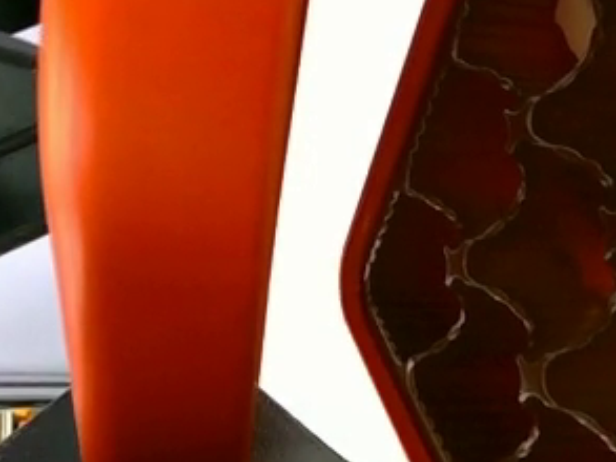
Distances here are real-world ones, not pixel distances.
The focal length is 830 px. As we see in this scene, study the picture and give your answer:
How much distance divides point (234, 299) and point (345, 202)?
1.195 feet

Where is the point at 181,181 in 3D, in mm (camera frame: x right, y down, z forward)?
(-9, -3, 56)

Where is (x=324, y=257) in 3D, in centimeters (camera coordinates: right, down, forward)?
(0.8, 1.4, 44.8)

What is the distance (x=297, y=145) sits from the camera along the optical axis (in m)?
0.493

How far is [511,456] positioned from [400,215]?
0.258 ft

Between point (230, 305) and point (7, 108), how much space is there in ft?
0.507

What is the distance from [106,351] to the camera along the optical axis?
0.061 m

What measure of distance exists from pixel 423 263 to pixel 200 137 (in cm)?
22.4

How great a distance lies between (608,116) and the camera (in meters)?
0.201

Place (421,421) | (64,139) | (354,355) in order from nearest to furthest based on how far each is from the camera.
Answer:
(64,139)
(421,421)
(354,355)

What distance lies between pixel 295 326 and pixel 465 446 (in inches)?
10.23

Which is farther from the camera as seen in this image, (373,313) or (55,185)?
(373,313)

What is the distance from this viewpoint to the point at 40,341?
2.892 feet

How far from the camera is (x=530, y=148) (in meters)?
0.207

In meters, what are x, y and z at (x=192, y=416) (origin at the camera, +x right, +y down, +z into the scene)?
(-0.009, 0.015, 0.064)

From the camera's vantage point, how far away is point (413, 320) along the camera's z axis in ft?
0.882

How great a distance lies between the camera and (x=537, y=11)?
0.230 meters

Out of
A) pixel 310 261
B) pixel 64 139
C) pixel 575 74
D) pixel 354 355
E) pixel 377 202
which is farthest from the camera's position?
pixel 310 261

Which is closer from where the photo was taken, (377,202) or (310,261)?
(377,202)

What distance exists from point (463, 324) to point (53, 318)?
2.320 feet

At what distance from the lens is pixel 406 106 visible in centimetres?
24.8

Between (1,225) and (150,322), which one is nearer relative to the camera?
(150,322)

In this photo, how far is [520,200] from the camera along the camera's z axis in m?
0.220
